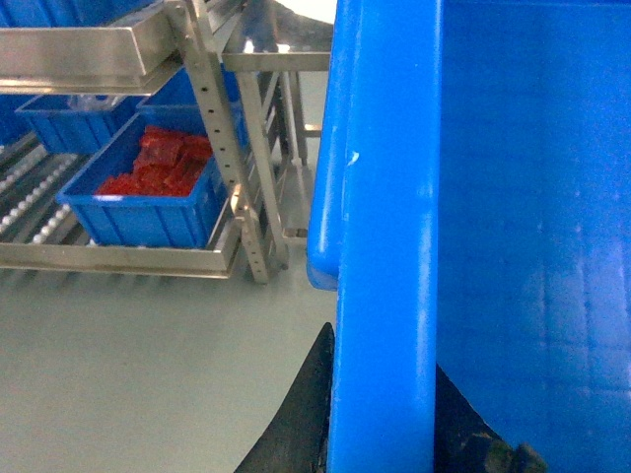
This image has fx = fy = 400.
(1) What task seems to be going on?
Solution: A gripper seems to be handling or reaching over a large blue container.
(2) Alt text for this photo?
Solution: A wrist camera view of metal racks, blue bins and a large blue surface in the foreground.
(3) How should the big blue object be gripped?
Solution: Firmly, by its rim
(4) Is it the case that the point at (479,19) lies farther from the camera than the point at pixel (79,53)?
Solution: No
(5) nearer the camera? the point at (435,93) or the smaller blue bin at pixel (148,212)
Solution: point at (435,93)
